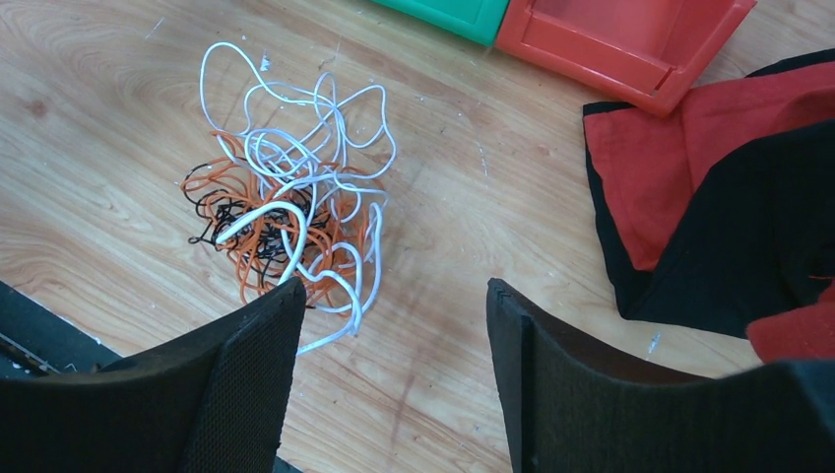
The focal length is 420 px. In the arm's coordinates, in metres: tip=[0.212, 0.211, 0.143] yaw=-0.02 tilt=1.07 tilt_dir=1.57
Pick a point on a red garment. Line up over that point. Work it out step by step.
Red garment: pixel (656, 153)
Spot straight below the gripper: (411, 304)
Error right in the image ≈ 0.162 m
Error up in the image ≈ 0.098 m
Image right, in the arm's axes = (cos(yaw), sin(yaw)) = (cos(-0.02), sin(-0.02)) = (1.000, -0.020)
Image up, in the arm's axes = (-sin(yaw), cos(yaw)) = (0.020, 1.000)
Move = error right × image right + error up × image up = 0.162 × (1.000, -0.020) + 0.098 × (0.020, 1.000) = (0.164, 0.095) m
Target = tip + move = (0.212, 0.211) + (0.164, 0.095) = (0.376, 0.306) m
Length of the move = √(0.164² + 0.095²) = 0.190 m
Lined up before moving (within 0.02 m)? 0.190 ≥ 0.02, so no
